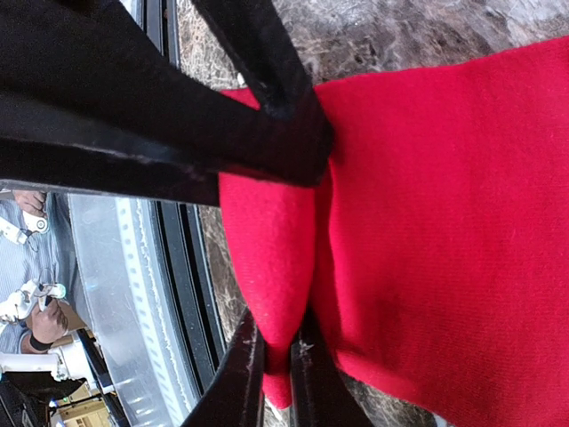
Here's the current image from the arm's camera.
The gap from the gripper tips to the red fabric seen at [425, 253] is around 4.4 cm.
